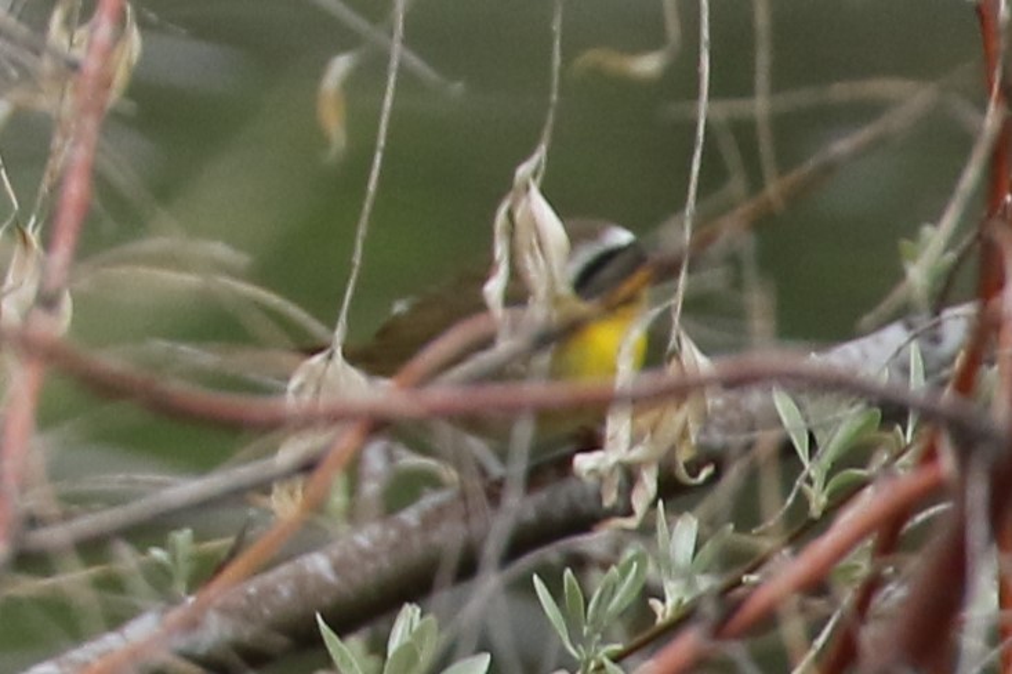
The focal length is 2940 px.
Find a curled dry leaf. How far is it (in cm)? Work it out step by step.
Position in the image: (649, 441)
Endpoints: (606, 504), (706, 358)
Apparent size = √((706 − 606)² + (504 − 358)²) = 177 px
Physical size ≈ 3.7 cm
Depth = focal length × physical size / apparent size = 2940 × 3.7 / 177 = 61.5 cm
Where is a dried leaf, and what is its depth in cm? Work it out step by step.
Position in the image: (334, 104)
Endpoints: (330, 160), (338, 54)
Apparent size = √((338 − 330)² + (160 − 54)²) = 106 px
Physical size ≈ 2.4 cm
Depth = focal length × physical size / apparent size = 2940 × 2.4 / 106 = 66.6 cm
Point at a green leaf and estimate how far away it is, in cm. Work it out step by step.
Position in the image: (914, 387)
Endpoints: (907, 444), (916, 340)
Apparent size = √((916 − 907)² + (444 − 340)²) = 104 px
Physical size ≈ 2.3 cm
Depth = focal length × physical size / apparent size = 2940 × 2.3 / 104 = 65.0 cm
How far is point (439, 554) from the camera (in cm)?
69.9
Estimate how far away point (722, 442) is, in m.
0.709
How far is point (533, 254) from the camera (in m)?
0.605
